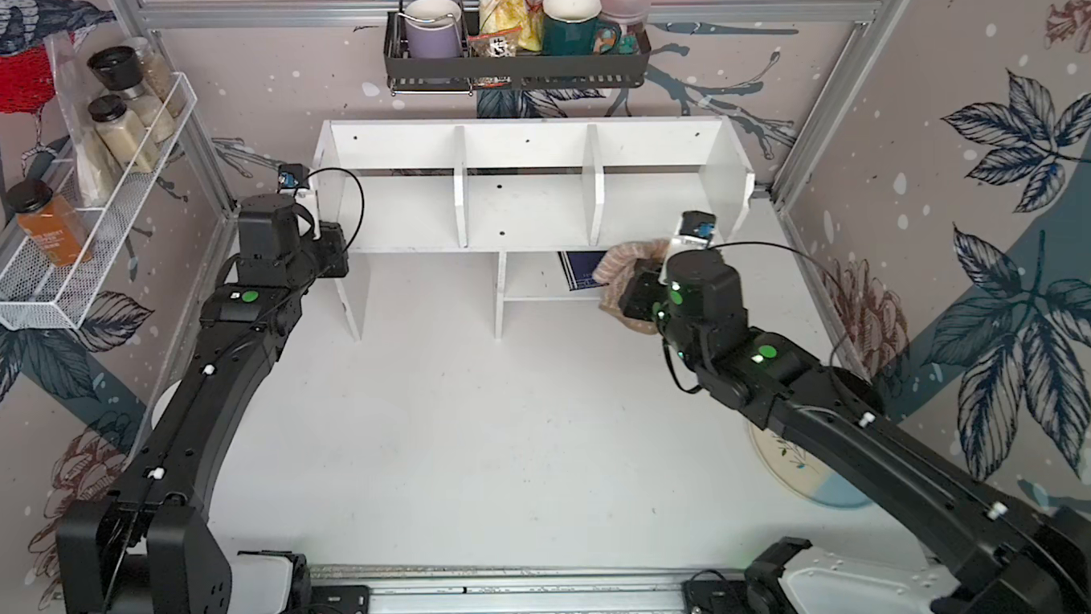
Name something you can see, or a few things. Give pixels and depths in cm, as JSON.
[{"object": "lilac mug", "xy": [434, 22], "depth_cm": 80.5}, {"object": "white wire spice rack", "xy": [42, 288], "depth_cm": 69.8}, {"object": "pink lidded jar", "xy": [626, 4], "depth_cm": 86.0}, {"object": "clear plastic bag", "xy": [97, 174], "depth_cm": 71.6}, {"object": "yellow snack packet", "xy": [512, 19], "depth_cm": 86.1}, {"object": "green mug", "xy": [572, 23], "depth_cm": 81.6}]
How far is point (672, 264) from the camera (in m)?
0.60
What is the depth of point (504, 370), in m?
0.98
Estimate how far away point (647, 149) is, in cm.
87.2
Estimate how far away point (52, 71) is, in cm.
64.5
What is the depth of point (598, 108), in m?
1.15
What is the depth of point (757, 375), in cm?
54.3
